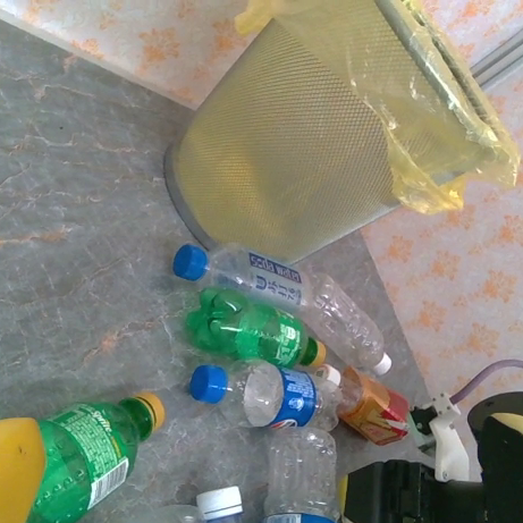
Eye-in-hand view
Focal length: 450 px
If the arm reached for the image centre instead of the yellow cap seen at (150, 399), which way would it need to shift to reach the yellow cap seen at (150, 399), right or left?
left
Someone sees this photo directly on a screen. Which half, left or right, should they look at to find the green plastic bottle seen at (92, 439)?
left
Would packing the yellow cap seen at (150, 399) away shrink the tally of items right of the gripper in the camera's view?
no
